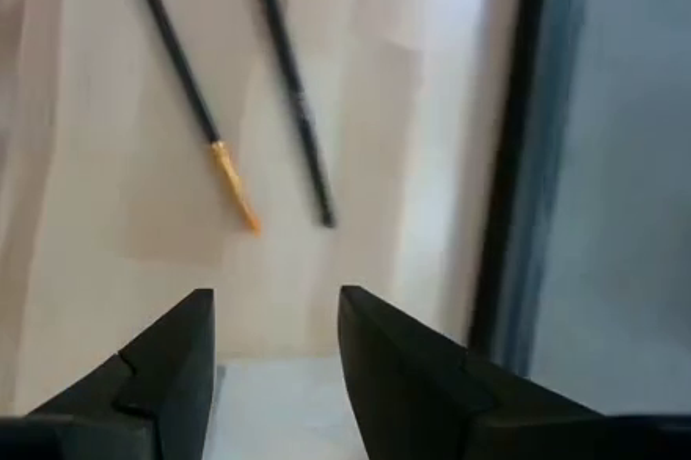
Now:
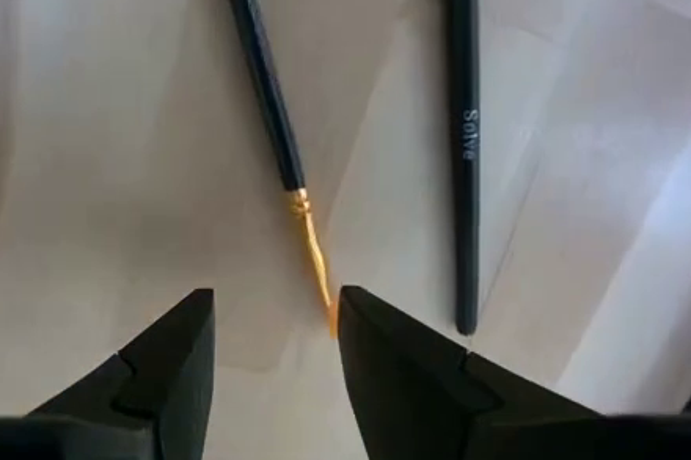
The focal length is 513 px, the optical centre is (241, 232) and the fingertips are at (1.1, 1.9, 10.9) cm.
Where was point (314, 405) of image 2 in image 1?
[250, 289]
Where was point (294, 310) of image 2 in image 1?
[226, 221]
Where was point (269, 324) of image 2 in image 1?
[211, 233]
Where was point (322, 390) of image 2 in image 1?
[252, 277]
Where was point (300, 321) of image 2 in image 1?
[231, 229]
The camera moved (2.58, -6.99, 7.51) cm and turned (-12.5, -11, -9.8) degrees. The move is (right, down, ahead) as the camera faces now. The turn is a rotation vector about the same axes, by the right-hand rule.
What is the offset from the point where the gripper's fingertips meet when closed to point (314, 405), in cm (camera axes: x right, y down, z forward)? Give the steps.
Same point in image 1: (250, 289)
Lens distortion: small
With the camera's turn undone = (250, 289) rotated by (12.5, 11, 9.8) degrees = (350, 186)
Disparity in y = 186 - 405 = -219 px
Pixels from centre = 186 - 232 = -46 px
Depth = (focal length * move down - pixels from centre * move ahead) / disparity = (513 * (-6.99) - (-46) * 7.51) / (-219) = (-3585.87 - (-345.46)) / (-219) = -3240.41 / (-219) = 14.8 cm
Right of the camera = (x - centre x) * depth / focal length = (314 - 241) * 14.8 / 513 = 2.1 cm
Down from the camera = (y - centre y) * depth / focal length = (405 - 232) * 14.8 / 513 = 5.0 cm
Offset = (right, down, depth) - fingertips = (2.1, 5.0, 14.8) - (1.1, 1.9, 10.9) = (1.0, 3.1, 3.9) cm
Would closing now pinch that exact spot? no
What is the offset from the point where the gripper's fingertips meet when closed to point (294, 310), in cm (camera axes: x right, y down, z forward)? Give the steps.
Same point in image 1: (226, 221)
Lens distortion: small
With the camera's turn undone = (226, 221) rotated by (12.5, 11, 9.8) degrees = (338, 112)
Disparity in y = 112 - 310 = -198 px
Pixels from centre = 112 - 232 = -120 px
Depth = (focal length * move down - pixels from centre * move ahead) / disparity = (513 * (-6.99) - (-120) * 7.51) / (-198) = (-3585.87 - (-901.2)) / (-198) = -2684.67 / (-198) = 13.6 cm
Right of the camera = (x - centre x) * depth / focal length = (294 - 241) * 13.6 / 513 = 1.4 cm
Down from the camera = (y - centre y) * depth / focal length = (310 - 232) * 13.6 / 513 = 2.1 cm
Offset = (right, down, depth) - fingertips = (1.4, 2.1, 13.6) - (1.1, 1.9, 10.9) = (0.3, 0.2, 2.7) cm
Would closing now pinch that exact spot? no
